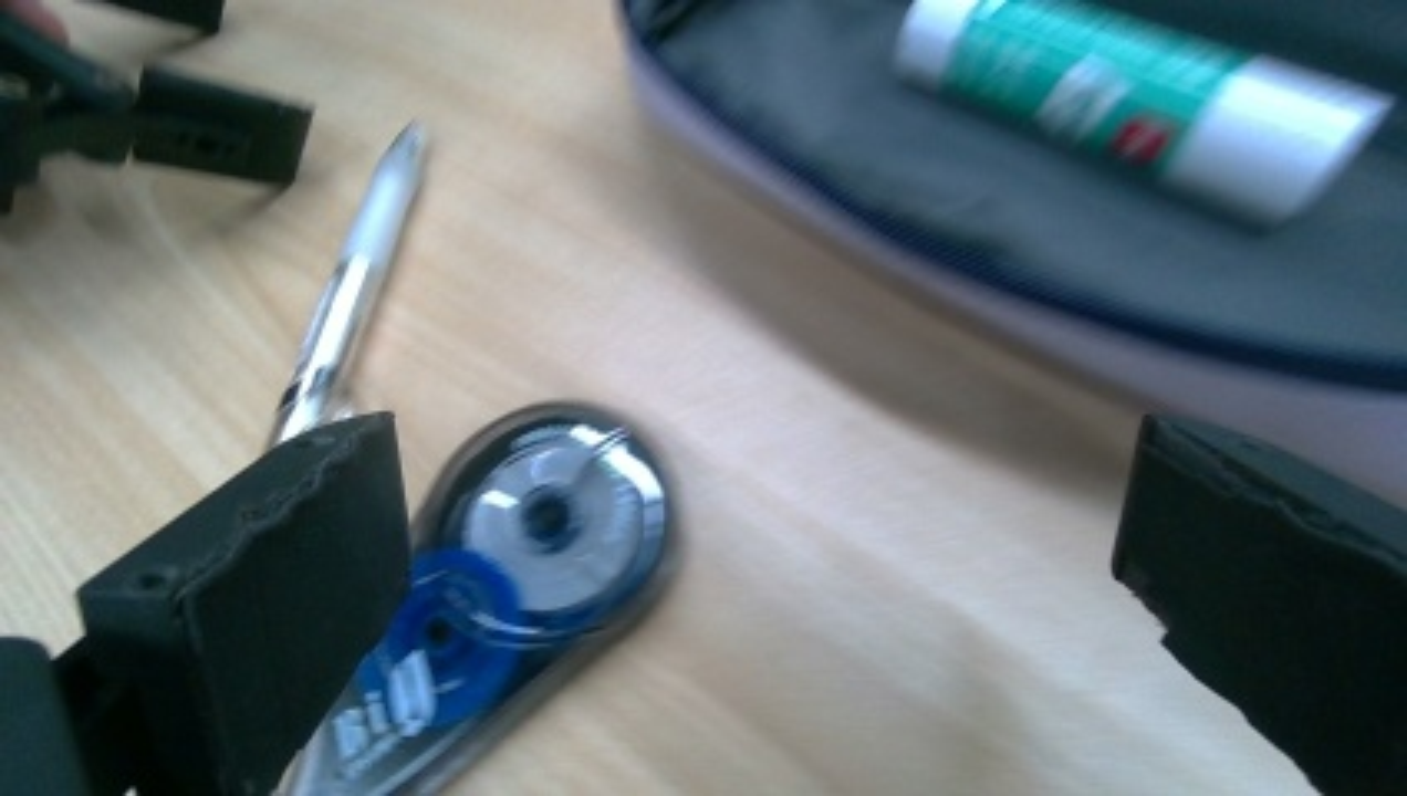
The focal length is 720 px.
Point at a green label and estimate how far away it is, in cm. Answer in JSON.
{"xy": [1110, 81], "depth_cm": 15.8}
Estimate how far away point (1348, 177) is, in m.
0.159
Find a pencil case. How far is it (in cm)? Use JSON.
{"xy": [798, 94], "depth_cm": 18.4}
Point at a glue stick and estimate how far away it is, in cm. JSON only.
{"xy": [1242, 127], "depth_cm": 14.9}
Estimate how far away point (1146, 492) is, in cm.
8.2
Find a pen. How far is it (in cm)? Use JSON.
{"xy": [313, 396], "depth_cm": 15.9}
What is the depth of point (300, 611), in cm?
6.7
